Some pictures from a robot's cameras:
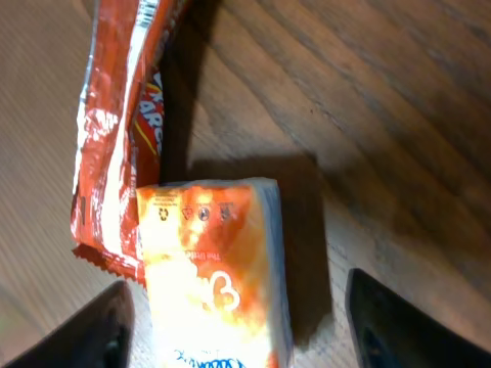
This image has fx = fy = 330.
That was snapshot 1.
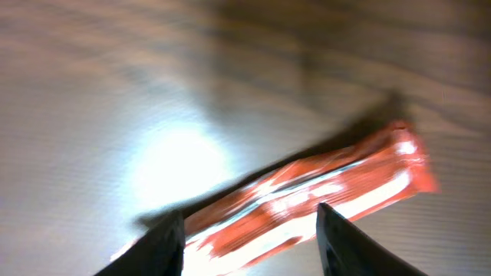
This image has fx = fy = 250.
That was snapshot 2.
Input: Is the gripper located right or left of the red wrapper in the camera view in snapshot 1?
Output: right
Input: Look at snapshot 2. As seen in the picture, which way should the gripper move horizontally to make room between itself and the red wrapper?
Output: left
